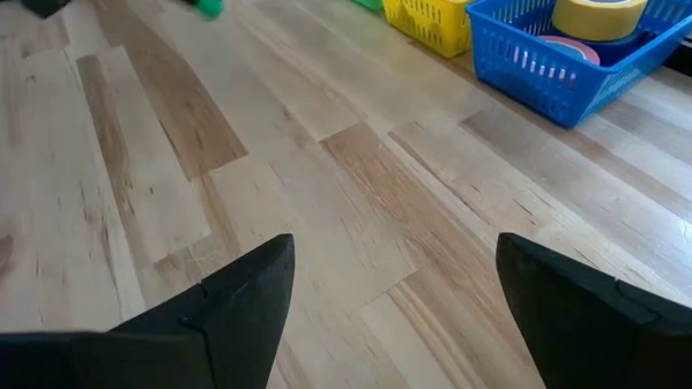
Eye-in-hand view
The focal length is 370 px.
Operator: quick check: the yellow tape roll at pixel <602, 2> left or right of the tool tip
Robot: Right
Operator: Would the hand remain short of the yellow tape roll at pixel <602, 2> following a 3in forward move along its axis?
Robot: Yep
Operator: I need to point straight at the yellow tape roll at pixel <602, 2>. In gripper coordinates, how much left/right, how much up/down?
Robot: 6.3in right and 3.3in up
